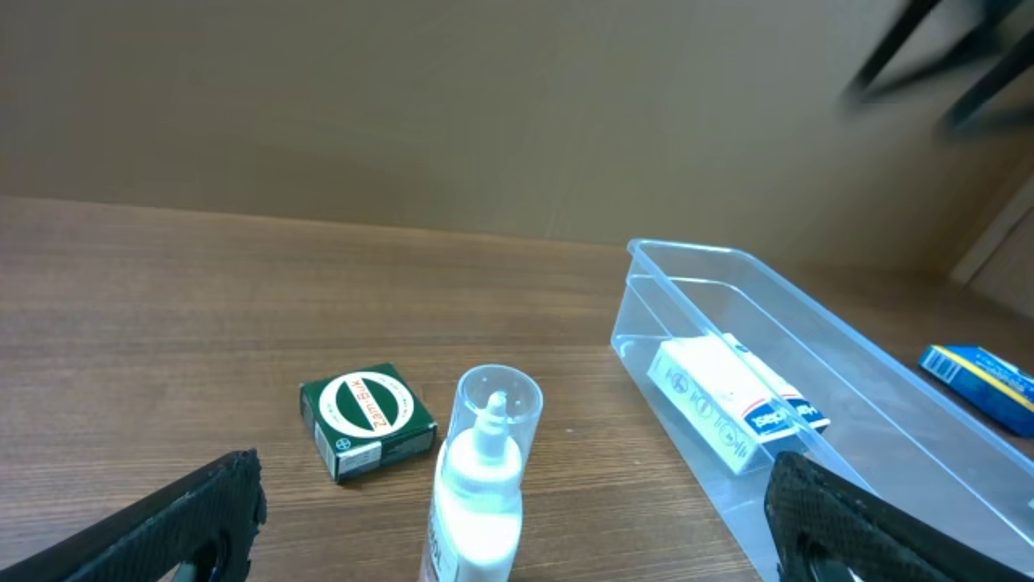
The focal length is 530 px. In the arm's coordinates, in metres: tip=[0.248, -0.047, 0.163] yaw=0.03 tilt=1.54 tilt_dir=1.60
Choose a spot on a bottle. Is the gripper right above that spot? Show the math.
Bottle: at (475, 518)
Going straight down, the gripper lands: below the image
Error right in the image ≈ 0.003 m
Error up in the image ≈ 0.054 m
Image right, in the arm's axes = (cos(yaw), sin(yaw)) = (cos(0.03), sin(0.03)) = (1.000, 0.030)
Image up, in the arm's axes = (-sin(yaw), cos(yaw)) = (-0.030, 1.000)
Move = error right * image right + error up * image up = 0.003 * (1.000, 0.030) + 0.054 * (-0.030, 1.000) = (0.001, 0.054) m
Goal = tip + move = (0.248, -0.047) + (0.001, 0.054) = (0.249, 0.007) m
Length of the move = sqrt(0.001^2 + 0.054^2) = 0.054 m
Lined up (within 0.02 m)? 0.054 >= 0.02, so no
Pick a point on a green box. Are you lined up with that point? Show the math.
Green box: at (367, 419)
Going straight down, the gripper lands: below the image
Error right in the image ≈ -0.058 m
Error up in the image ≈ 0.171 m
Image right, in the arm's axes = (cos(yaw), sin(yaw)) = (cos(0.03), sin(0.03)) = (1.000, 0.030)
Image up, in the arm's axes = (-sin(yaw), cos(yaw)) = (-0.030, 1.000)
Move = error right * image right + error up * image up = -0.058 * (1.000, 0.030) + 0.171 * (-0.030, 1.000) = (-0.063, 0.169) m
Goal = tip + move = (0.248, -0.047) + (-0.063, 0.169) = (0.185, 0.122) m
Length of the move = sqrt((-0.063)^2 + 0.169^2) = 0.180 m
Lined up (within 0.02 m)? 0.180 >= 0.02, so no
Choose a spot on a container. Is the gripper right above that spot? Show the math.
Container: at (902, 443)
Going straight down, the gripper lands: below the image
Error right in the image ≈ 0.282 m
Error up in the image ≈ 0.186 m
Image right, in the arm's axes = (cos(yaw), sin(yaw)) = (cos(0.03), sin(0.03)) = (1.000, 0.030)
Image up, in the arm's axes = (-sin(yaw), cos(yaw)) = (-0.030, 1.000)
Move = error right * image right + error up * image up = 0.282 * (1.000, 0.030) + 0.186 * (-0.030, 1.000) = (0.276, 0.194) m
Goal = tip + move = (0.248, -0.047) + (0.276, 0.194) = (0.524, 0.147) m
Length of the move = sqrt(0.276^2 + 0.194^2) = 0.337 m
Lined up (within 0.02 m)? 0.337 >= 0.02, so no
